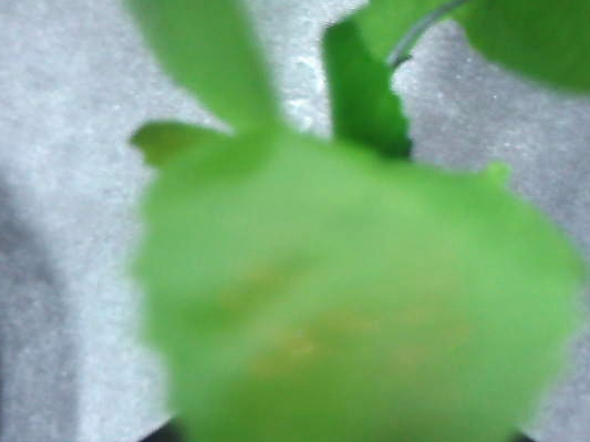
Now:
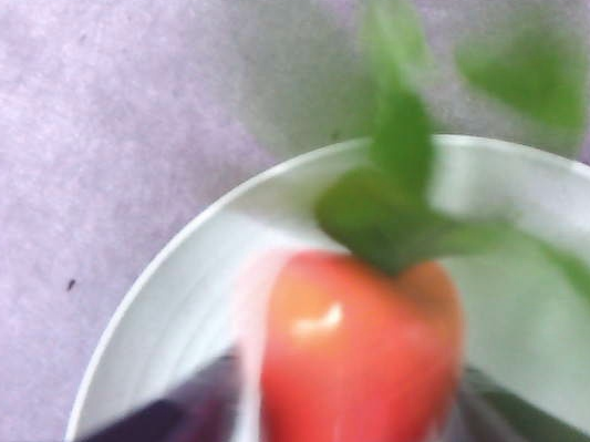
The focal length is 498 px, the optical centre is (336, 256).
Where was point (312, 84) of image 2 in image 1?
out of view
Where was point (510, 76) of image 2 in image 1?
out of view
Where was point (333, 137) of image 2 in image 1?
out of view
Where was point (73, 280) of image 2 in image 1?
out of view
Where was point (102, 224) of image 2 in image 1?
out of view
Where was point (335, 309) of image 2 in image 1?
out of view
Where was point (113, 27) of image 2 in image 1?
out of view
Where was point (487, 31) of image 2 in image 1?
out of view
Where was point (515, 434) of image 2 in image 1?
on the gripper
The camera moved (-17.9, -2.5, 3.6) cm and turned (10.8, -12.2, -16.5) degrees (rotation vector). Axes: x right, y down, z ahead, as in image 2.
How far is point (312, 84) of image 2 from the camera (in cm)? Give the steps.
In image 1: out of view, so can't triangulate
Estimated depth: about 20.0 cm
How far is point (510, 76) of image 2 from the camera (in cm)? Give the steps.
In image 1: out of view, so can't triangulate
Estimated depth: about 17.8 cm
